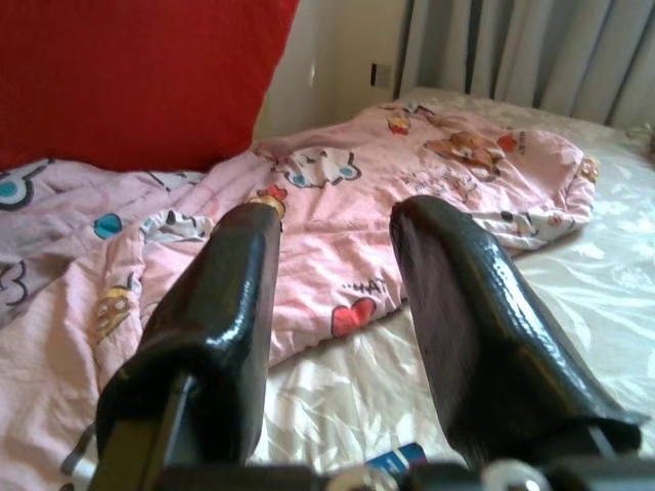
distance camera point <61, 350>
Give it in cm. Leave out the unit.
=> 41.3
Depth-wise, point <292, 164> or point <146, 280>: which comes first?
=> point <146, 280>
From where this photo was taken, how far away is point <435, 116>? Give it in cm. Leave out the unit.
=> 112.3
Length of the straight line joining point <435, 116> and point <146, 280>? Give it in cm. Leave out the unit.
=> 91.2
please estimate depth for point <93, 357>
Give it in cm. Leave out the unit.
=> 39.9
